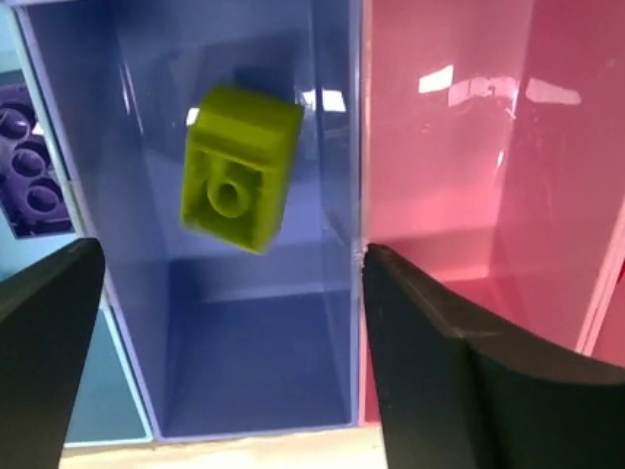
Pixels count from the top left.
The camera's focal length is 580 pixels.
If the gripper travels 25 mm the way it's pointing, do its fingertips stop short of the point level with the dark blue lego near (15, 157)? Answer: Yes
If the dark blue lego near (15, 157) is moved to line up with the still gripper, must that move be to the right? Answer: Yes
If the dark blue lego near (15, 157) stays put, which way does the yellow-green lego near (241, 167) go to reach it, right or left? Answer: Left
